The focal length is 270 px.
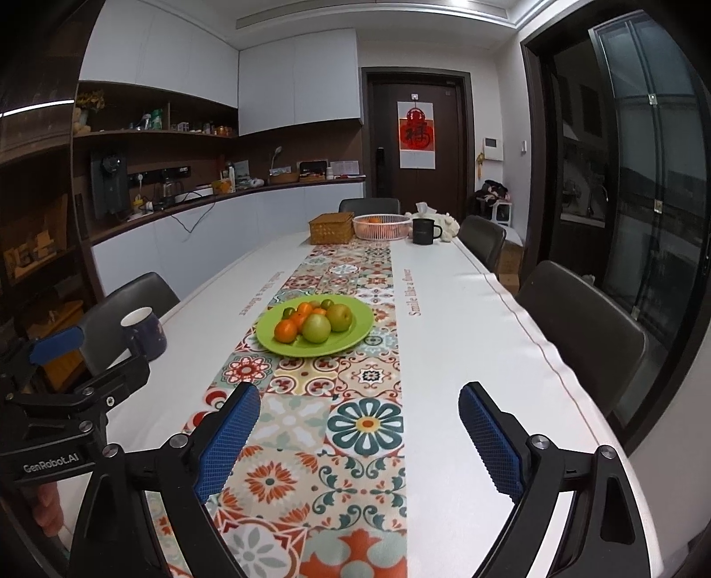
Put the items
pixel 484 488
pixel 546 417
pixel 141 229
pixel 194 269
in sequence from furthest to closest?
pixel 194 269, pixel 141 229, pixel 546 417, pixel 484 488

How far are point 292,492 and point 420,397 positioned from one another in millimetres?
201

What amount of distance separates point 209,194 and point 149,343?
4.336 feet

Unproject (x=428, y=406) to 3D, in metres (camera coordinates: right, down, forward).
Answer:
(0.089, 0.128, 0.329)

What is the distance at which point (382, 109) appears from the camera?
2027 mm

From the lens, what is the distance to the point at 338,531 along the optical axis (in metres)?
0.19

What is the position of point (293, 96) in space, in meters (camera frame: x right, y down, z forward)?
(-0.513, -1.625, 1.625)

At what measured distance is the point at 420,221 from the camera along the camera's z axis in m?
1.00

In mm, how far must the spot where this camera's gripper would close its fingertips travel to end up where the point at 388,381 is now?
261

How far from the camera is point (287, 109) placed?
1675mm

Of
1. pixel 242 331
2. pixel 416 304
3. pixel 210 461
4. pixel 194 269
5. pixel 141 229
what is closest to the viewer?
pixel 210 461

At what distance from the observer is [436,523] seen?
189 mm

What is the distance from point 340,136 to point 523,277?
1884mm

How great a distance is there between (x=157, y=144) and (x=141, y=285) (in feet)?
4.64

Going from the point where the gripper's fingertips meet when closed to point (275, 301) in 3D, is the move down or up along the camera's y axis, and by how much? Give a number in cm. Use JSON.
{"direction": "up", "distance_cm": 4.7}

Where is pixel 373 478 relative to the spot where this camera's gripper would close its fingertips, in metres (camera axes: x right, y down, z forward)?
(0.013, 0.140, 0.112)

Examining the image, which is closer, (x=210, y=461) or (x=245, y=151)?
(x=210, y=461)

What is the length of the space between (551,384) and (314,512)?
0.37m

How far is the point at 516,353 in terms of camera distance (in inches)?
16.13

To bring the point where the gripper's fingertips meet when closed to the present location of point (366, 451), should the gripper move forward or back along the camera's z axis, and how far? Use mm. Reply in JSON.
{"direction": "forward", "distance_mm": 144}

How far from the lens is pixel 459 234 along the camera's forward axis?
3.586 feet

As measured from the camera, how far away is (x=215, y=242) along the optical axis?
59.20 inches

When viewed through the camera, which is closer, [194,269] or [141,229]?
[141,229]

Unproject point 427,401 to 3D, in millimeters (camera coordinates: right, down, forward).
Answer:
(89, 124, 337)

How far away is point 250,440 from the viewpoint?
28.4 centimetres

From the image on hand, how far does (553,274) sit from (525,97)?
1842mm

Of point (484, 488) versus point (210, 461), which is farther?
point (484, 488)
